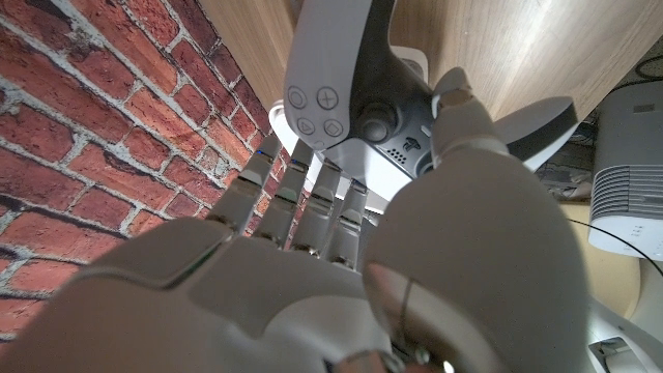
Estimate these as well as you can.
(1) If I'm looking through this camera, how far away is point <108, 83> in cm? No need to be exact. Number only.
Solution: 43
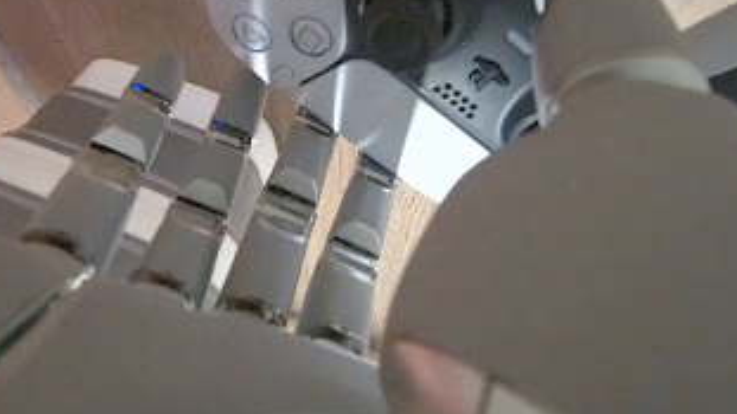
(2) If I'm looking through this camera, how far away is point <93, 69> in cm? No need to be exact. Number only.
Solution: 32
